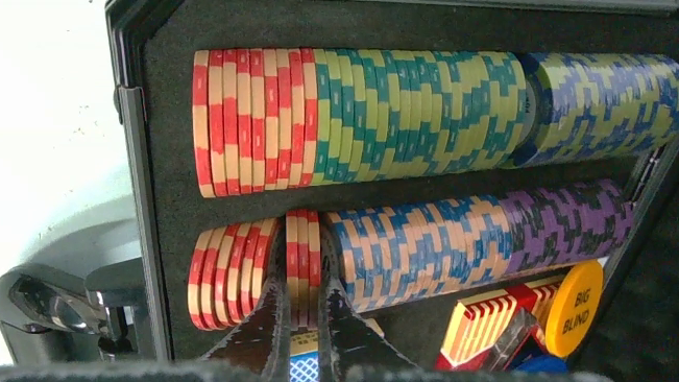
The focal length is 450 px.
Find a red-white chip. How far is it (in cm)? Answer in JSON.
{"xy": [200, 57], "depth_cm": 10.6}
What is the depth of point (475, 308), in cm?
19.5
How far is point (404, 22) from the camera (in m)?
0.123
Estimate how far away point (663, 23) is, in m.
0.156
